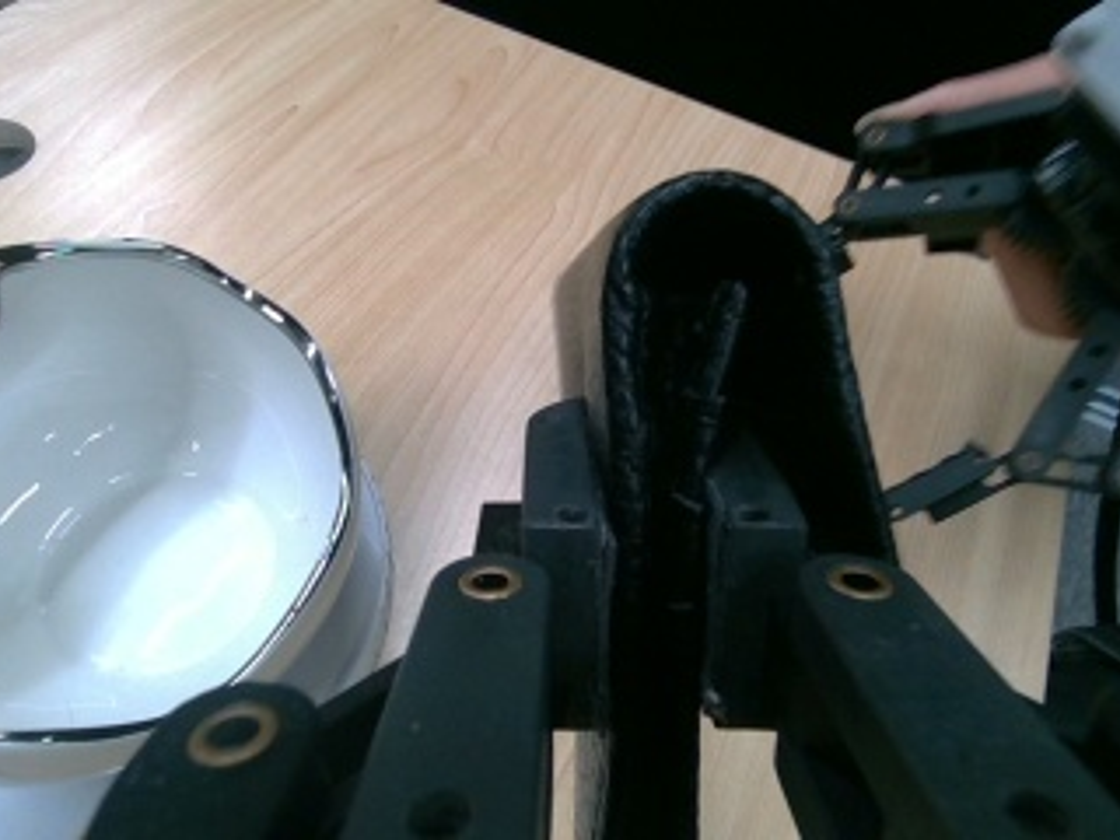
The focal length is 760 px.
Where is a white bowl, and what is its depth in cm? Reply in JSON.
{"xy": [103, 537], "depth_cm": 24.3}
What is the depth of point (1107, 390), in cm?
21.0
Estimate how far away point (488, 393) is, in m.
0.315
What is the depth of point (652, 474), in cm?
8.9
